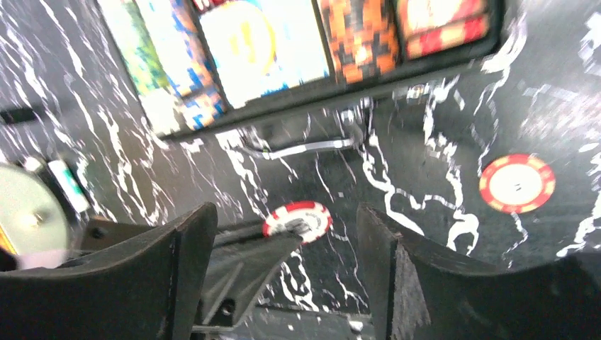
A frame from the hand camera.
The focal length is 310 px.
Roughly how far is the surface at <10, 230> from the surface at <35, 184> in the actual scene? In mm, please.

74 millimetres

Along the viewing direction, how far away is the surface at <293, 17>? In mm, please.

197 millimetres

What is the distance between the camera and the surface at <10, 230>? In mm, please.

455 millimetres

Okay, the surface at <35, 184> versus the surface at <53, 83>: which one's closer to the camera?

The surface at <53, 83>

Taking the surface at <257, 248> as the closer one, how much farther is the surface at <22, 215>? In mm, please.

291 millimetres

